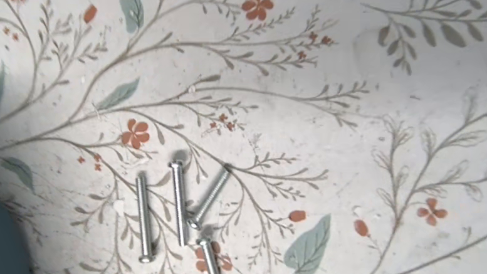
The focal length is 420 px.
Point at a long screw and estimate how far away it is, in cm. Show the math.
Location: (176, 165)
Endpoints: (176, 160), (181, 245)
Apparent size = sqrt((181 - 176)^2 + (245 - 160)^2) = 85 px
True size ≈ 4.3 cm
Distance from the camera = focal length * true size / apparent size = 420 * 4.3 / 85 = 21.2 cm
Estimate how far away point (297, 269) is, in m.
0.219
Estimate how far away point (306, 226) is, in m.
0.218
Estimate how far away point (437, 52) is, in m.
0.207
